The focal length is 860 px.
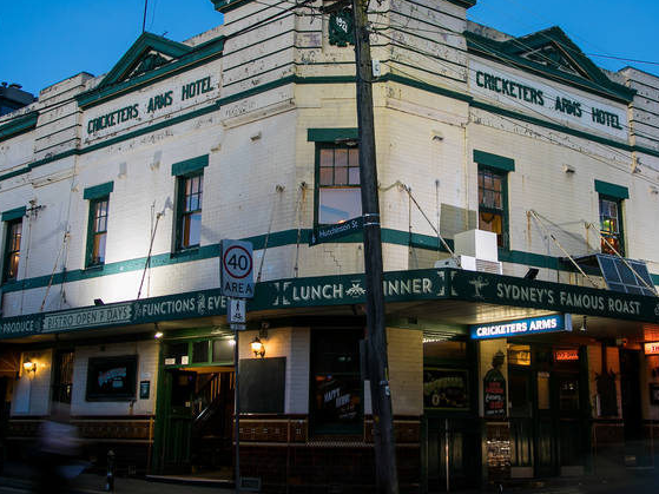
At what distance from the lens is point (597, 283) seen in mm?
19611

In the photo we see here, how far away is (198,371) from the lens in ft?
65.3

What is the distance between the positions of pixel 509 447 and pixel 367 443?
12.7 feet

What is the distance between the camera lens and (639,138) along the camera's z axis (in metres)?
22.1

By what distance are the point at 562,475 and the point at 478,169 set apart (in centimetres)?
711

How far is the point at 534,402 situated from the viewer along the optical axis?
744 inches

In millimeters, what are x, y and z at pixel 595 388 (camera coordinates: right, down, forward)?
(6300, 3341, 20123)

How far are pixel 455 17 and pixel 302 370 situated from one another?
8.46 m

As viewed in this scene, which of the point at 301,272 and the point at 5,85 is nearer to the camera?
the point at 301,272

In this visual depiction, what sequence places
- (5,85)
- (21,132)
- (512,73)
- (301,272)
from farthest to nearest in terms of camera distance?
(5,85)
(21,132)
(512,73)
(301,272)

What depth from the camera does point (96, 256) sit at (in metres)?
21.5

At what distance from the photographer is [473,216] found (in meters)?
17.9

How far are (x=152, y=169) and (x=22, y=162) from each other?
241 inches

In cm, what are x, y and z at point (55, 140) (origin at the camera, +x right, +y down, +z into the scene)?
(-736, -287, 2328)

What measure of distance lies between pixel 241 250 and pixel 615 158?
11.5m

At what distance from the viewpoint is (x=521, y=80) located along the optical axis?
1989 centimetres

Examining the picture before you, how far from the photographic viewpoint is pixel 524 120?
64.2 ft

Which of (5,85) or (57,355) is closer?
(57,355)

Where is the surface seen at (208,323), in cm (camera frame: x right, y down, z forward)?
(-251, 158, 1790)

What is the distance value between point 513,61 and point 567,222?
3955 millimetres

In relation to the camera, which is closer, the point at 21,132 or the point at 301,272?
the point at 301,272

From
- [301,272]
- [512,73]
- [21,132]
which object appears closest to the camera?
[301,272]

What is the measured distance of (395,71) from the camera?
17203mm
